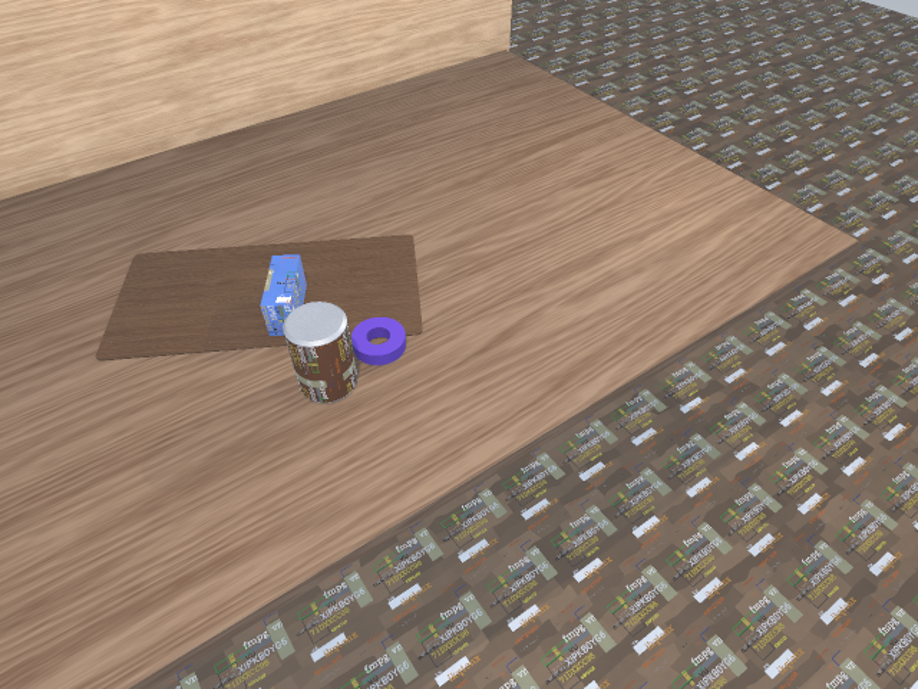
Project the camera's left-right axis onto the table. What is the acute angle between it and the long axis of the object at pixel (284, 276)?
87 degrees
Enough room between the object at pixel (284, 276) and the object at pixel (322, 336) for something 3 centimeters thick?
yes
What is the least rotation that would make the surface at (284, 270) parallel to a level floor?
0 degrees
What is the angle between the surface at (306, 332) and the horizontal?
0 degrees
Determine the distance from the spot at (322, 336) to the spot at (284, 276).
19 centimeters
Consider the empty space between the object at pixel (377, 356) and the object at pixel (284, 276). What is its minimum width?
8 centimeters
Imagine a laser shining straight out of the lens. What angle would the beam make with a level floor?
46 degrees
